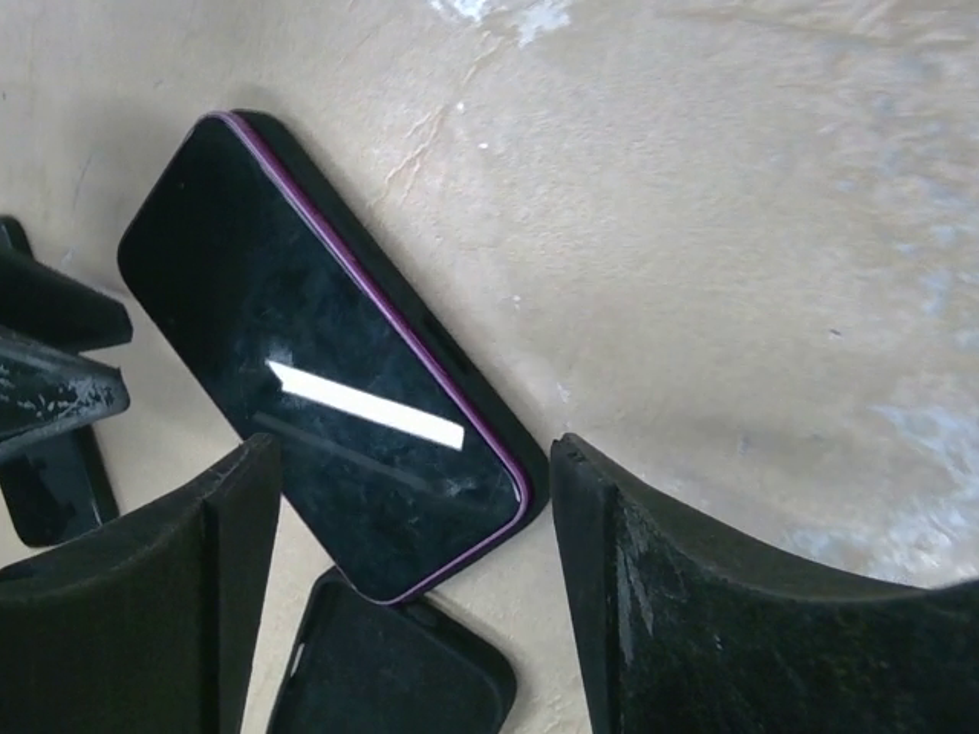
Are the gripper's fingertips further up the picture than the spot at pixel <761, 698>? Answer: yes
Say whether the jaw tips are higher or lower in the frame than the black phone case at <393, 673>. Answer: higher
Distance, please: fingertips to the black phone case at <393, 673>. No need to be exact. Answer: 12 cm
